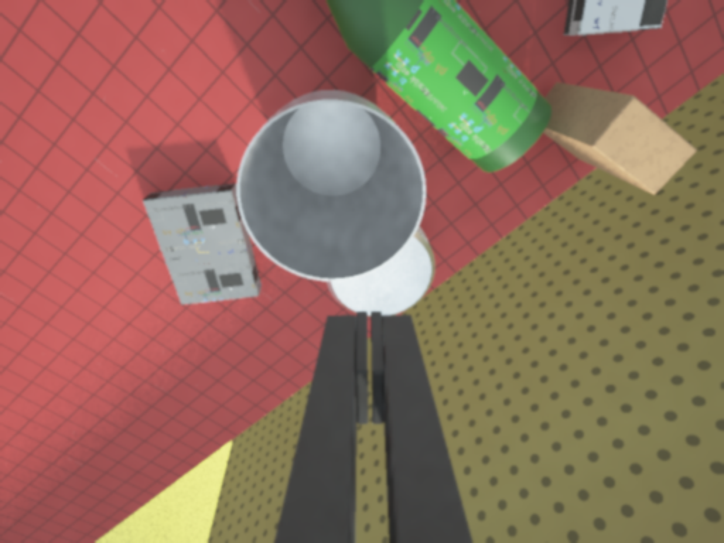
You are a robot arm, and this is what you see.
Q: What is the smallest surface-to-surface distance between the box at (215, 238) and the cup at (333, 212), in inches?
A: Around 1.5 in.
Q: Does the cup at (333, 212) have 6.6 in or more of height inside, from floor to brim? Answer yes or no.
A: No.
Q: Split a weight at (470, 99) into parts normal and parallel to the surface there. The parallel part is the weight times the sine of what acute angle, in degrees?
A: Around 11 degrees.
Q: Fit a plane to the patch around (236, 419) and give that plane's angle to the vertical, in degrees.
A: Around 90 degrees.
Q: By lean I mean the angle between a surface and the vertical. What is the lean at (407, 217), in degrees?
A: Around 1 degree.
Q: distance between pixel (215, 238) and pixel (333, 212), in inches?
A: Around 3.6 in.
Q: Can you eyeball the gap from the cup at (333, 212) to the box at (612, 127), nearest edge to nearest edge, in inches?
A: Around 3.9 in.
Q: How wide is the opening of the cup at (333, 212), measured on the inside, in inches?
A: Around 3.5 in.
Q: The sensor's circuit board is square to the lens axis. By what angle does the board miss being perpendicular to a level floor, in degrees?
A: Around 60 degrees.
